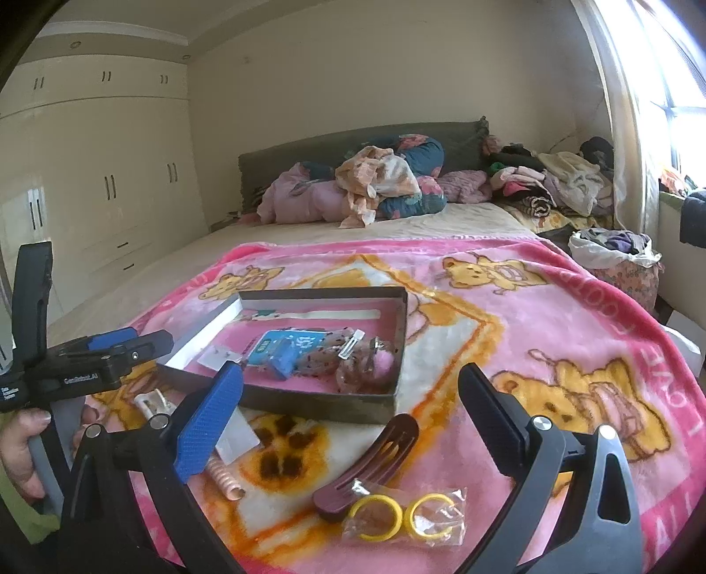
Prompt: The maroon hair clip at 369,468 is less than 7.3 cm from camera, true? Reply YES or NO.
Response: NO

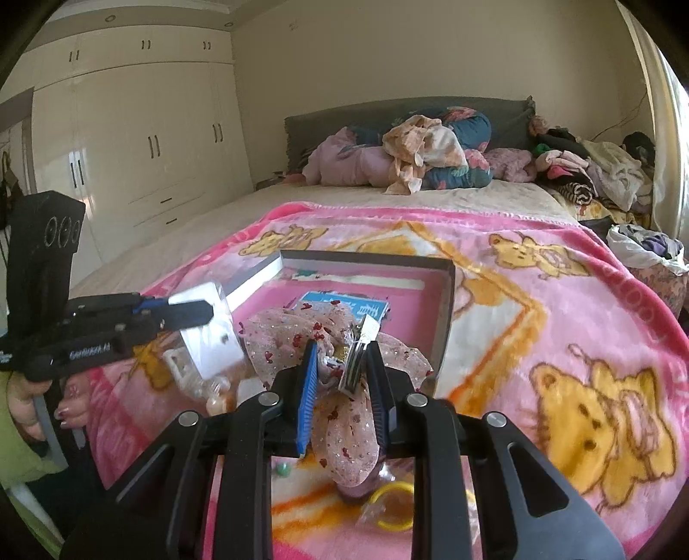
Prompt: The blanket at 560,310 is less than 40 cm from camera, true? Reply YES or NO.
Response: YES

